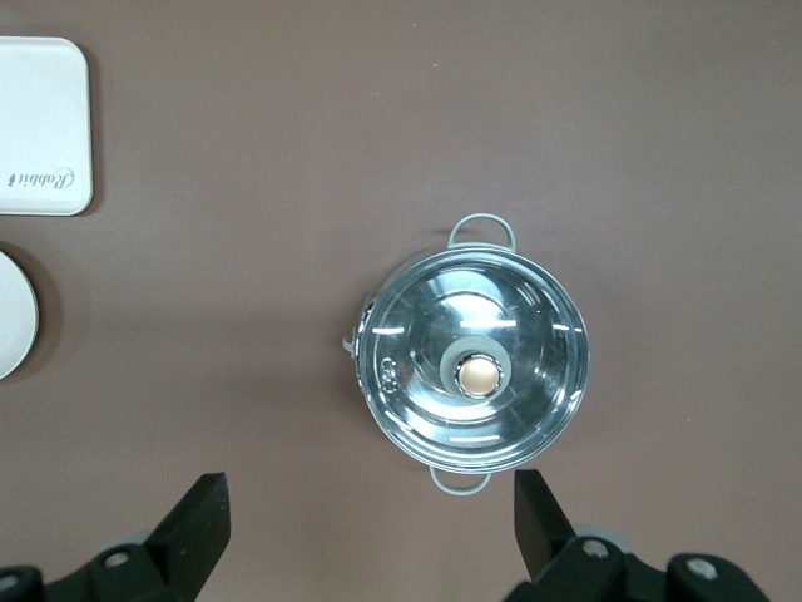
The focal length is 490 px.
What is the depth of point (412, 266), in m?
0.504
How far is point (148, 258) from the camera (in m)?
0.641
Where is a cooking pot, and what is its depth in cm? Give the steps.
Pixel: (466, 345)
Endpoints: (396, 270), (547, 446)
Apparent span = √((547 − 396)² + (446 − 270)²) = 232 px
Actual span ≈ 24.4 cm
Distance from the camera = focal length × actual span ÷ apparent span = 490 × 24.4 ÷ 232 = 51.5 cm
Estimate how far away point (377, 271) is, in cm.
63.5
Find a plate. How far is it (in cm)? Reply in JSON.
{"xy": [18, 300], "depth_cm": 63.3}
